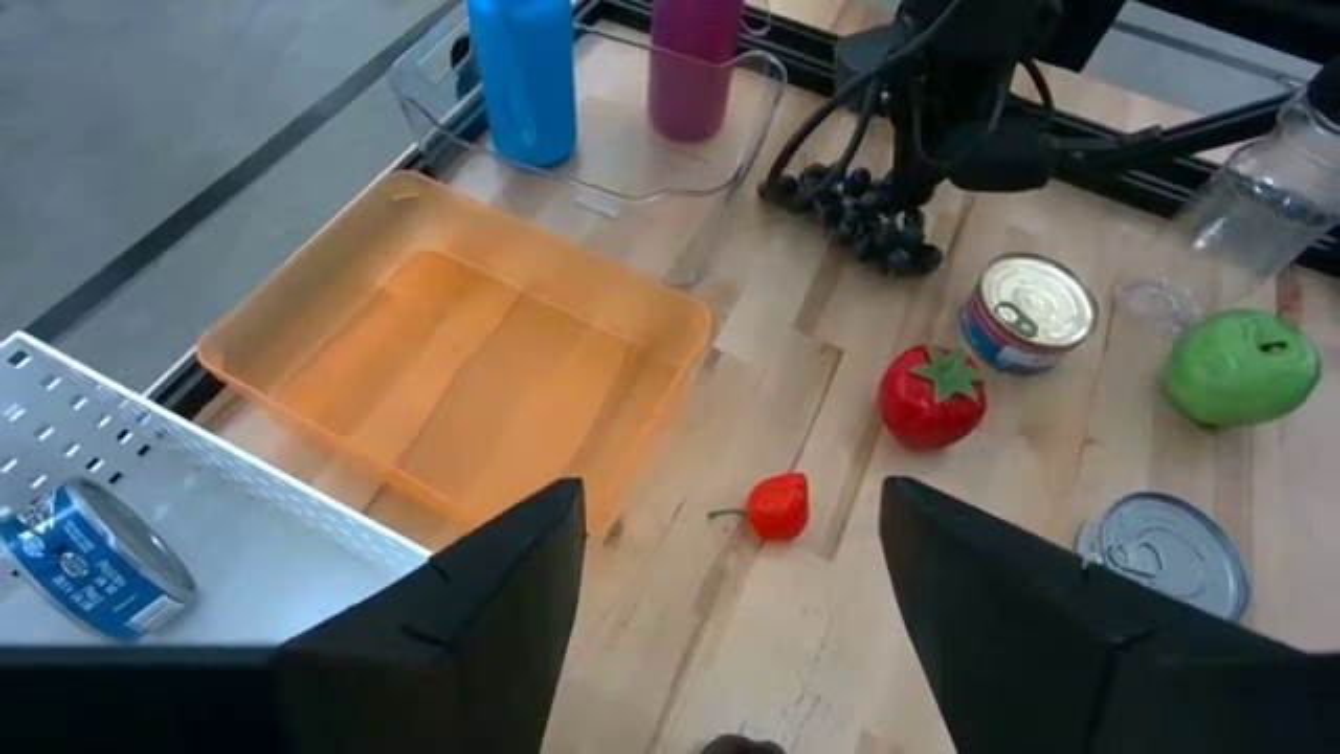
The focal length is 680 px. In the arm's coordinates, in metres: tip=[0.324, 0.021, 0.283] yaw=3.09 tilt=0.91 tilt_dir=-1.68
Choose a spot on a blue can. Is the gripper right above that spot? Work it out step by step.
Blue can: at (86, 547)
Where the gripper would land: (653, 716)
Gap right in the picture ≈ -0.263 m
Gap up in the picture ≈ 0.056 m
Picture right, in the arm's axes = (cos(yaw), sin(yaw)) = (cos(3.09), sin(3.09)) = (-0.999, 0.052)
Picture up, in the arm's axes = (-sin(yaw), cos(yaw)) = (-0.052, -0.999)
Move = gap right × picture right + gap up × picture up = -0.263 × (-0.999, 0.052) + 0.056 × (-0.052, -0.999) = (0.260, -0.070) m
Goal = tip + move = (0.324, 0.021) + (0.260, -0.070) = (0.584, -0.049) m
Distance to move = √(0.260² + (-0.070)²) = 0.269 m
Lined up (within 0.02 m)? 0.269 ≥ 0.02, so no
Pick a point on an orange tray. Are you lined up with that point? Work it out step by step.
Orange tray: at (467, 352)
Where the gripper would land: (653, 716)
Gap right in the picture ≈ -0.135 m
Gap up in the picture ≈ 0.228 m
Picture right, in the arm's axes = (cos(yaw), sin(yaw)) = (cos(3.09), sin(3.09)) = (-0.999, 0.052)
Picture up, in the arm's axes = (-sin(yaw), cos(yaw)) = (-0.052, -0.999)
Move = gap right × picture right + gap up × picture up = -0.135 × (-0.999, 0.052) + 0.228 × (-0.052, -0.999) = (0.123, -0.235) m
Goal = tip + move = (0.324, 0.021) + (0.123, -0.235) = (0.447, -0.214) m
Distance to move = √(0.123² + (-0.235)²) = 0.265 m
Lined up (within 0.02 m)? 0.265 ≥ 0.02, so no
